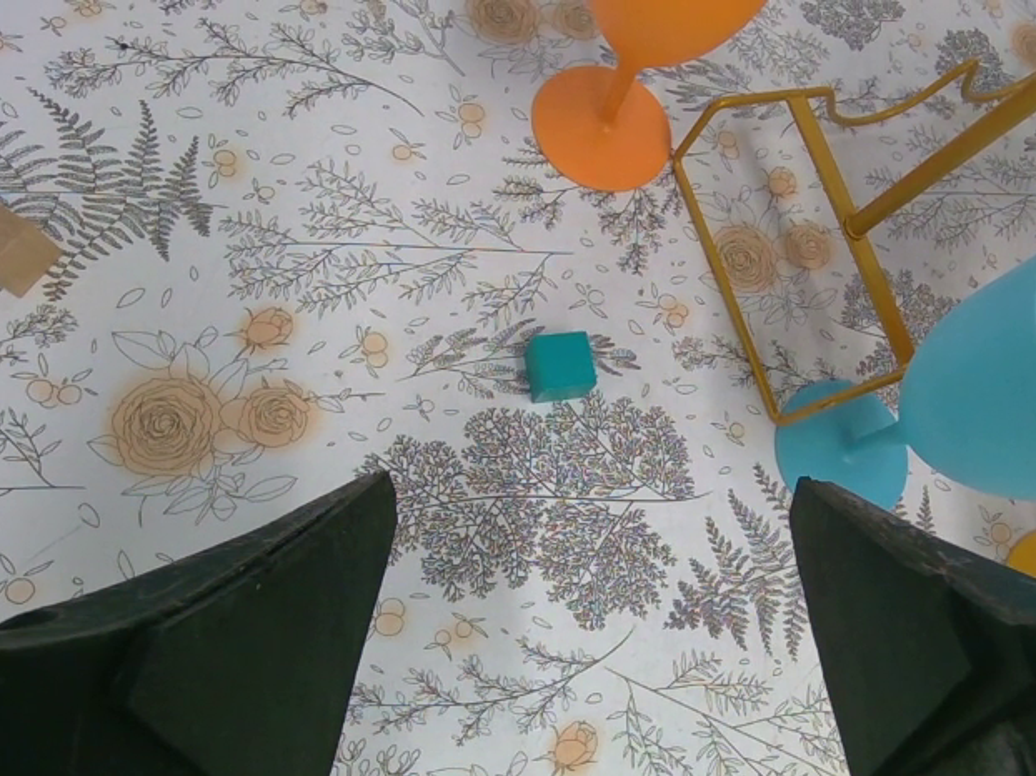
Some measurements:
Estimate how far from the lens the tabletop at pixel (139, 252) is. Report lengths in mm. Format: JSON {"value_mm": 304}
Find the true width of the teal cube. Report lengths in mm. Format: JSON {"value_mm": 31}
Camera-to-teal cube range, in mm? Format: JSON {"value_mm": 311}
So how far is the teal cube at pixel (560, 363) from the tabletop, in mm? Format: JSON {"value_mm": 187}
